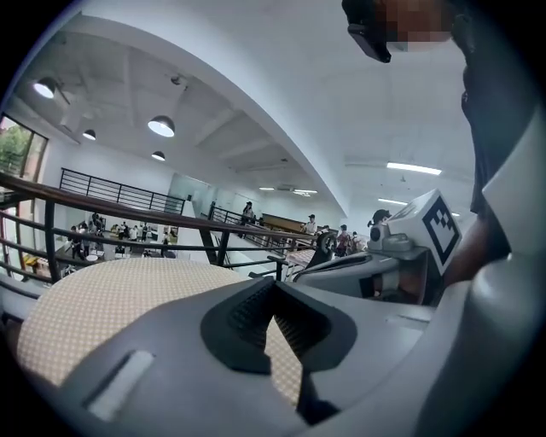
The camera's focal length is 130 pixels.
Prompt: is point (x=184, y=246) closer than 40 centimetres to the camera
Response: No.

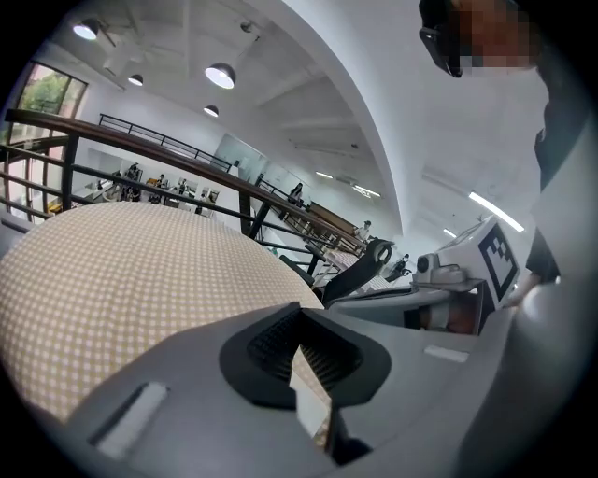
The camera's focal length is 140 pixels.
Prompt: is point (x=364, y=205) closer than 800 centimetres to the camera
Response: Yes.

